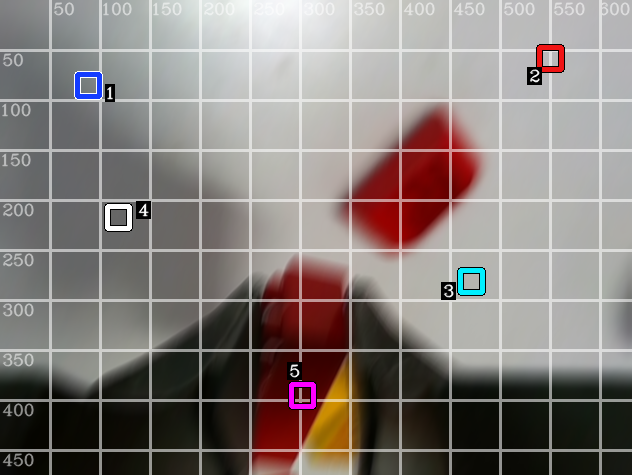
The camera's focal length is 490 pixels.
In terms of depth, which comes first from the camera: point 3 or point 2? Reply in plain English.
Pretty sure it's point 2.

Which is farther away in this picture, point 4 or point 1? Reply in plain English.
I'd go with point 4.

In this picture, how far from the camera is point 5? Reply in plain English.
Maybe 14.3 centimetres.

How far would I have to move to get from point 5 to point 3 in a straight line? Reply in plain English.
My estimate is 16.7 centimetres.

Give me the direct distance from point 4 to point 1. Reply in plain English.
It comes to 5.0 centimetres.

